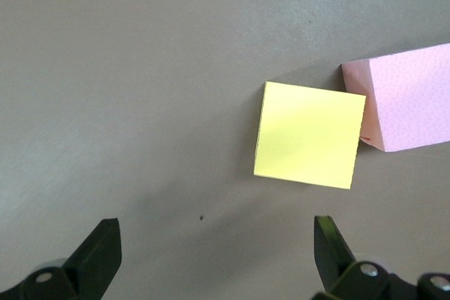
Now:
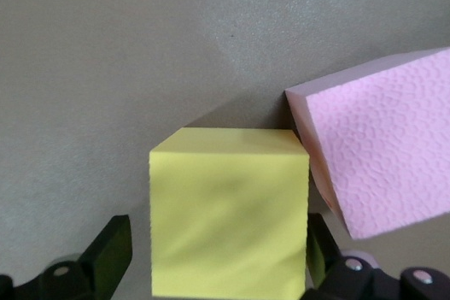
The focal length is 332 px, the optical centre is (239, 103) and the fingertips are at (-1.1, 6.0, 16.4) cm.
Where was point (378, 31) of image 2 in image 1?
[411, 31]
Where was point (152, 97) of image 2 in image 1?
[248, 57]
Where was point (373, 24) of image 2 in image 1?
[408, 26]
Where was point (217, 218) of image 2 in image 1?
[302, 131]
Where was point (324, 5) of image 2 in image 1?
[376, 8]
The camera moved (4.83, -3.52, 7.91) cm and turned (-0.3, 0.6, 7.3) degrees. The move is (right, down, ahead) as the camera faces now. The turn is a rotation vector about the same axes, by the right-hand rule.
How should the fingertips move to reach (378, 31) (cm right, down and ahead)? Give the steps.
Match in image 1: (411, 31)
Lens distortion: small, but the parallax is too slight for a reliable depth
Estimated depth ≈ 17.9 cm
Right of the camera = (x - centre x) × depth / focal length = (378 - 239) × 17.9 / 332 = 7.5 cm
Down from the camera = (y - centre y) × depth / focal length = (31 - 103) × 17.9 / 332 = -3.9 cm
Offset = (right, down, depth) - fingertips = (7.5, -3.9, 17.9) - (-1.1, 6.0, 16.4) = (8.6, -9.9, 1.5) cm
Between the fingers? no
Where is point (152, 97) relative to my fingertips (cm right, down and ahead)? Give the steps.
Match in image 1: (248, 57)
Lens distortion: small
Without the rotation = (248, 57) rotated by (0.3, -0.6, -7.3) degrees = (239, 55)
Parallax in x = 239 - 152 = 87 px
Pixels from centre = 239 - 239 = 0 px
Depth = (focal length × move right - pixels from centre × move ahead) / parallax = (332 × 4.83 - 0 × 7.91) / 87 = (1603.56 - 0) / 87 = 1603.56 / 87 = 18.4 cm
Right of the camera = (x - centre x) × depth / focal length = (152 - 239) × 18.4 / 332 = -4.8 cm
Down from the camera = (y - centre y) × depth / focal length = (97 - 103) × 18.4 / 332 = -0.3 cm
Offset = (right, down, depth) - fingertips = (-4.8, -0.3, 18.4) - (-1.1, 6.0, 16.4) = (-3.7, -6.3, 2.0) cm
Between the fingers? no
